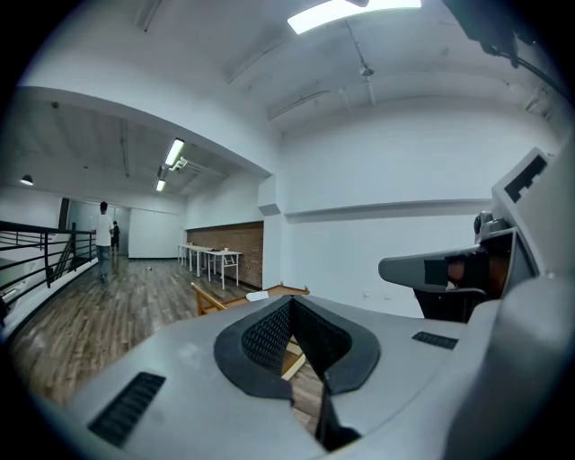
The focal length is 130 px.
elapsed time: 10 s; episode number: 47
Prompt: Say the depth of the point at (x=211, y=299). Answer in metres.
Response: 0.45

Prompt: How much more distant from the viewpoint is the surface at (x=226, y=176) than the surface at (x=300, y=146)? Answer in metres.
Response: 1.33

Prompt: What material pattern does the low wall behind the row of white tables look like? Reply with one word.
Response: Brick

Prompt: How far is the point at (x=211, y=299) from the surface at (x=300, y=146)? Answer in metres.
Response: 2.36

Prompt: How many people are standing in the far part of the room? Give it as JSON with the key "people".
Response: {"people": 2}

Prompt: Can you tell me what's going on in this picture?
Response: A wide-angle view past a grey gripper with dark textured jaws shows a white-walled room with a wood-look floor, white tables along a wall, and people standing in the background near a black railing.

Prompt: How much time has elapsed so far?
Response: So far, 10 seconds have elapsed.

